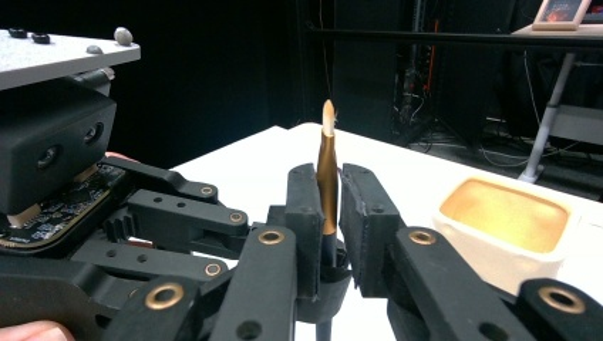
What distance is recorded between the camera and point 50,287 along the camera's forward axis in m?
0.084

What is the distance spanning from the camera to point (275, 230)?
0.207 feet

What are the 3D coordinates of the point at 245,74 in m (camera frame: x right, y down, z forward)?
(-0.273, -0.469, 1.517)

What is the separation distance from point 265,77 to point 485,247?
5.138ft

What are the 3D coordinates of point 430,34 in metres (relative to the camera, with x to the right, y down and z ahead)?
(0.444, -0.465, 1.056)

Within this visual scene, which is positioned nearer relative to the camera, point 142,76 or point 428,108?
point 142,76

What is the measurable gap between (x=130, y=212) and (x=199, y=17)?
133.9 centimetres

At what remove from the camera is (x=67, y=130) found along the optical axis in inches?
3.90

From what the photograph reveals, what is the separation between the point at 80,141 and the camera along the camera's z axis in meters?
0.107

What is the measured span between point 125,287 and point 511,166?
1.978 m

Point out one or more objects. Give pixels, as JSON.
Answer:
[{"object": "thin brush", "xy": [327, 176]}]

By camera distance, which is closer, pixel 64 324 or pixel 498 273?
pixel 64 324

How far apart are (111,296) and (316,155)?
47.8 centimetres

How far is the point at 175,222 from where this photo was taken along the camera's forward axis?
0.405ft

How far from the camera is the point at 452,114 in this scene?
1.926 m

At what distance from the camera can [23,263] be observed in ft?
0.284

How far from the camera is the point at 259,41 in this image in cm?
153.4

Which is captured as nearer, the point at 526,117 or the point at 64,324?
the point at 64,324
